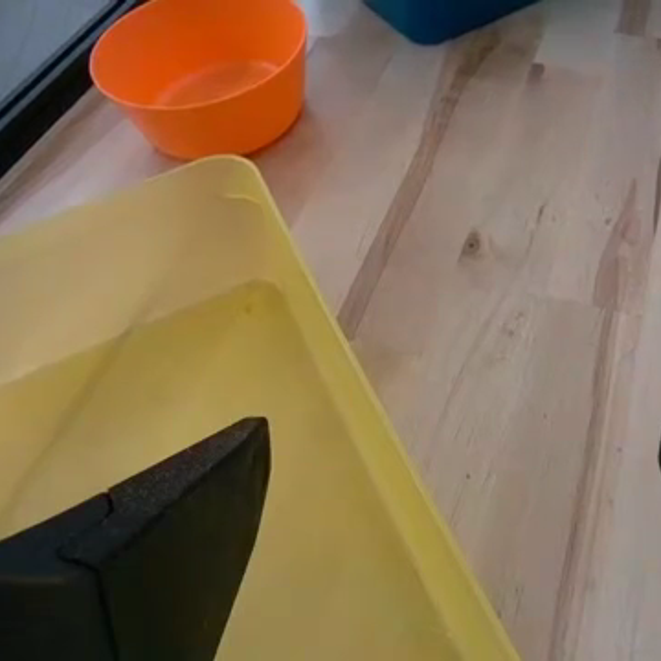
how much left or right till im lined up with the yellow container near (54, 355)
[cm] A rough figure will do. 17 cm to the left.
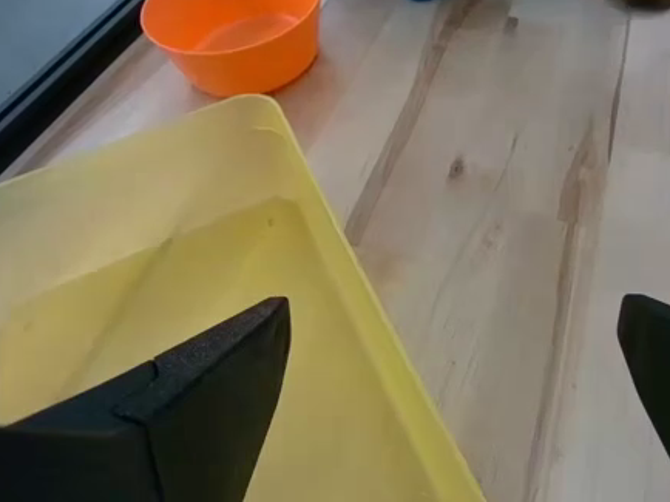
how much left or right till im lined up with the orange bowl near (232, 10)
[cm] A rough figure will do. 15 cm to the left.
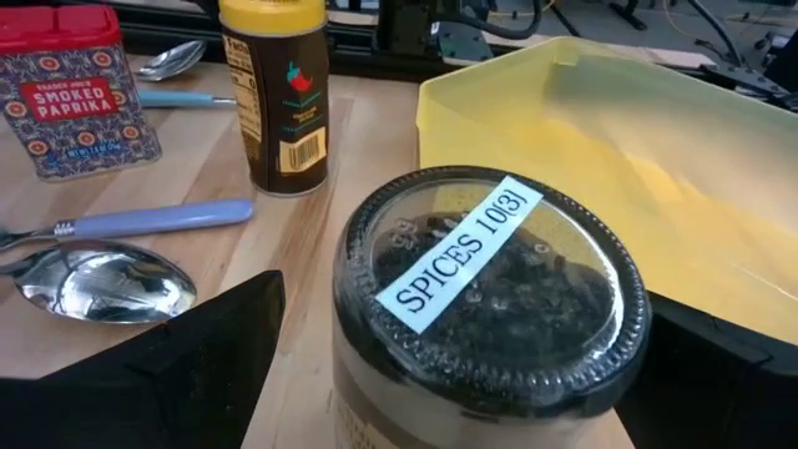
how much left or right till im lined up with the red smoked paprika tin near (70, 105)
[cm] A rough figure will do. 19 cm to the left.
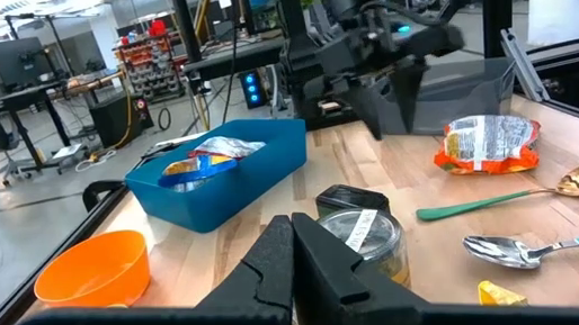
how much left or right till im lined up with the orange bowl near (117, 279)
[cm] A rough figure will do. 15 cm to the left.
